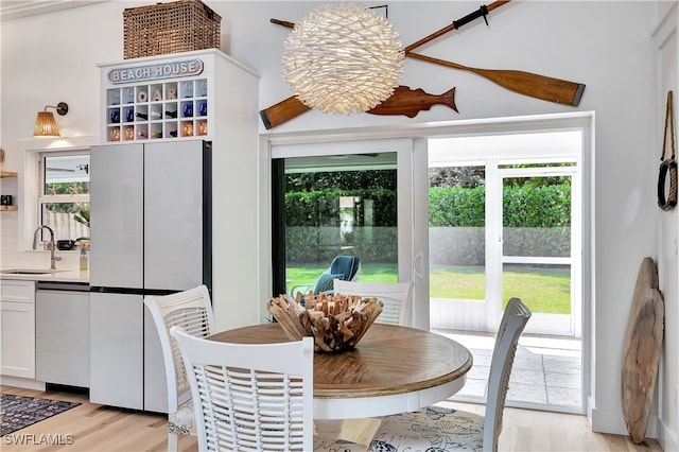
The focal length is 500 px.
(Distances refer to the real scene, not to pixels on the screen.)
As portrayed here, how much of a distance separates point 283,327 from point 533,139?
12.8 feet

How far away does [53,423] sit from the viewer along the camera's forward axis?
3182mm

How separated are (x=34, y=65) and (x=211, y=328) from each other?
3.40 meters

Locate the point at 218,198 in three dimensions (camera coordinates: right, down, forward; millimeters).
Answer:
(-820, -183, 3359)

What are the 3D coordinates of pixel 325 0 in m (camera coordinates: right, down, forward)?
(-0.10, -1.63, 3.60)

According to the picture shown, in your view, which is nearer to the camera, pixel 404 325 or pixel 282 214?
pixel 404 325

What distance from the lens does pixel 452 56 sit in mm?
3316

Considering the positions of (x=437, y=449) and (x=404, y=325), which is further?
(x=404, y=325)

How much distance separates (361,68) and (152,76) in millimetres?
2023

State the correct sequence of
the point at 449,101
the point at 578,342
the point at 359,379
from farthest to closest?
the point at 578,342, the point at 449,101, the point at 359,379

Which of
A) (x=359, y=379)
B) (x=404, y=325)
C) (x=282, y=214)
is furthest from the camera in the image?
(x=282, y=214)

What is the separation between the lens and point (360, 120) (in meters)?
3.51

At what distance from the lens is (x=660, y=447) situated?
2.83m

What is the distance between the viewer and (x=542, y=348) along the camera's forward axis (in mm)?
4848

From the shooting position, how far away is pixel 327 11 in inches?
80.6

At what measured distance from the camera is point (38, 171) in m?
4.53

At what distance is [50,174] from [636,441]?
16.2 feet

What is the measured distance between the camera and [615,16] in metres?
3.01

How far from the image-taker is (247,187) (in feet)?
12.3

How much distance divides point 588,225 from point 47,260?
4.39m

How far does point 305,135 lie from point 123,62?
4.48 feet

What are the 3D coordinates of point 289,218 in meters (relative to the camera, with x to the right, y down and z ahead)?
(-0.40, -0.06, 3.93)

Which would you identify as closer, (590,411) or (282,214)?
(590,411)
